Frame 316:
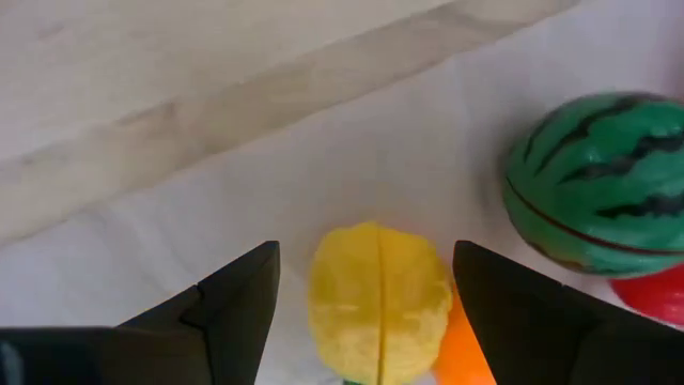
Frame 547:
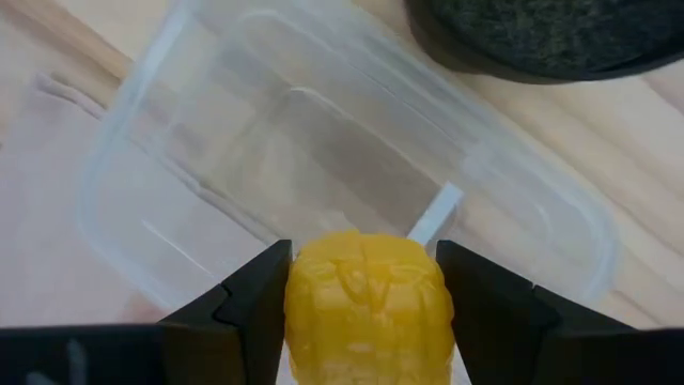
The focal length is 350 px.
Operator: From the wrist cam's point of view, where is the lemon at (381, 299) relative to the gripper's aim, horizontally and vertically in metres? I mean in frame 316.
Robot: 0.00 m to the right and 0.01 m down.
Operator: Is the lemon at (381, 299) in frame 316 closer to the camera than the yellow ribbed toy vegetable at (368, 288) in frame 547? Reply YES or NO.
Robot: NO.
